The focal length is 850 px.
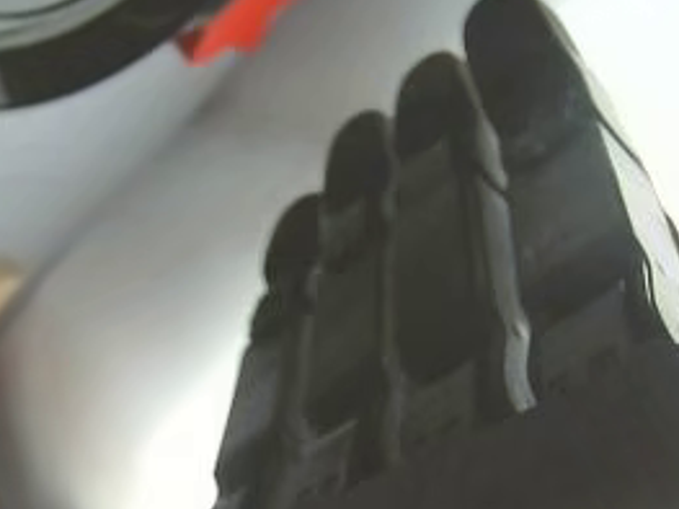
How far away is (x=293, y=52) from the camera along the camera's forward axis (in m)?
0.450

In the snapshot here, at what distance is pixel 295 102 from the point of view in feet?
1.482

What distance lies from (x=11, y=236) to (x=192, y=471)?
17.1 cm

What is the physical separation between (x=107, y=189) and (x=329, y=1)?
150 mm

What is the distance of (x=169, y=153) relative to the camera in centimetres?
46.6

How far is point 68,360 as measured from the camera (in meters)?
0.500

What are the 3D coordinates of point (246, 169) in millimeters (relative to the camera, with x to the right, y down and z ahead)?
(-50, -45, 461)

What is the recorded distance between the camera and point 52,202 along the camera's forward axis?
1.392ft

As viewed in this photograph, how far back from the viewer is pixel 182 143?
465 mm

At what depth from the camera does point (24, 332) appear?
504mm

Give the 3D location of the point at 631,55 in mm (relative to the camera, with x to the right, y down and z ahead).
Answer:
(136, -92, 421)

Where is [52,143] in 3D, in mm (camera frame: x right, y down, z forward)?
(-127, -49, 377)

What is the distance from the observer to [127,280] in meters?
0.483

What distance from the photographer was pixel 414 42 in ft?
1.437
